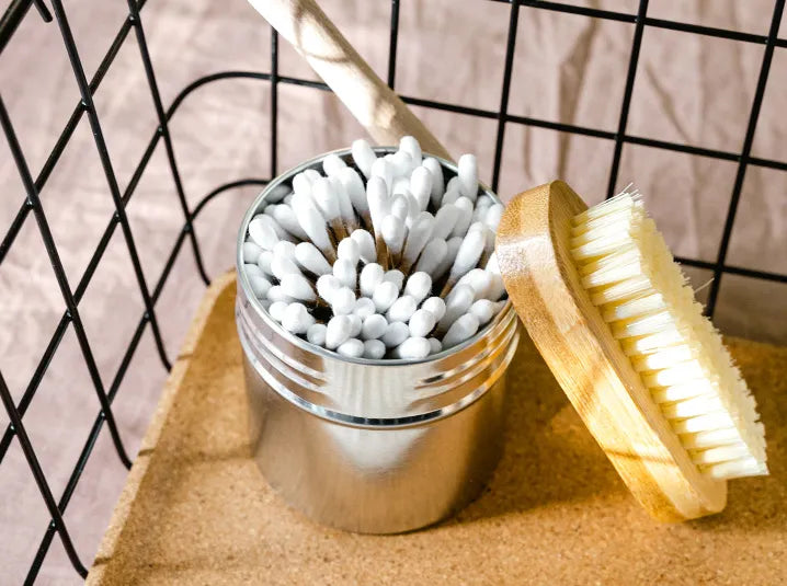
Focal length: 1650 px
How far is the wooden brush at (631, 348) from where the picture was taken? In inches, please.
The wooden brush at (631, 348) is at a depth of 16.6 inches.
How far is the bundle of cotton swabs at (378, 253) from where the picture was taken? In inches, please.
The bundle of cotton swabs at (378, 253) is at a depth of 16.8 inches.
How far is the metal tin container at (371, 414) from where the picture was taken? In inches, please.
The metal tin container at (371, 414) is at a depth of 16.4 inches.
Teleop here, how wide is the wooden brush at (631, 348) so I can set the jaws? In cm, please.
The width across the wooden brush at (631, 348) works out to 4.0 centimetres.
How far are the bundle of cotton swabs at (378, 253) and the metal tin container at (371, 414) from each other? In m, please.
As the crow flies, the bundle of cotton swabs at (378, 253) to the metal tin container at (371, 414) is 0.043 metres.
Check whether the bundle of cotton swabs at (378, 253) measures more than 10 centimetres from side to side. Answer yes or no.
No
